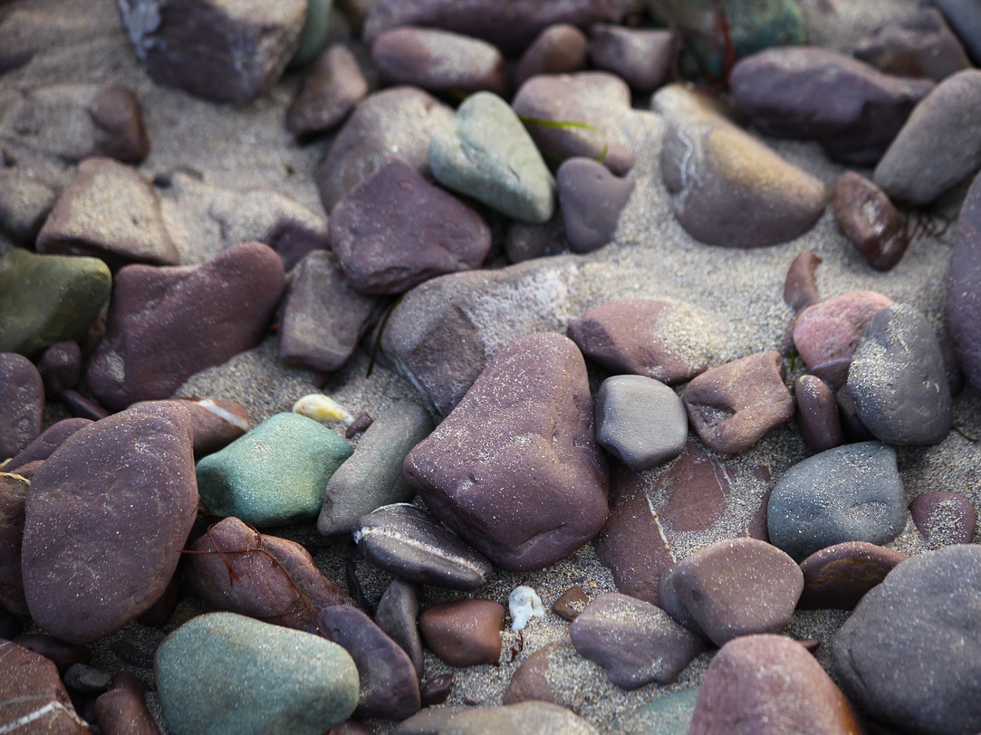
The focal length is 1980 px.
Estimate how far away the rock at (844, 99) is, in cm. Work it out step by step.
Endpoints: (731, 70), (904, 123)
Physical size ≈ 10.0 cm
Size in the image = √((904 - 731)² + (123 - 70)²) = 181 px
Depth = focal length × physical size / size in the image = 1980 × 10.0 / 181 = 109.4 cm
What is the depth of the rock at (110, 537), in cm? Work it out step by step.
Endpoints: (111, 415), (111, 634)
Physical size ≈ 10.1 cm
Size in the image = 634 - 415 = 219 px
Depth = focal length × physical size / size in the image = 1980 × 10.1 / 219 = 91.3 cm
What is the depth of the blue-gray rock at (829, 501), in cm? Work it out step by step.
Endpoints: (767, 514), (903, 487)
Physical size ≈ 6.6 cm
Size in the image = √((903 - 767)² + (514 - 487)²) = 139 px
Depth = focal length × physical size / size in the image = 1980 × 6.6 / 139 = 94.0 cm
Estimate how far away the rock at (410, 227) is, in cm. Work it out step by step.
Endpoints: (328, 228), (489, 228)
Physical size ≈ 8.5 cm
Size in the image = 489 - 328 = 161 px
Depth = focal length × physical size / size in the image = 1980 × 8.5 / 161 = 104.5 cm
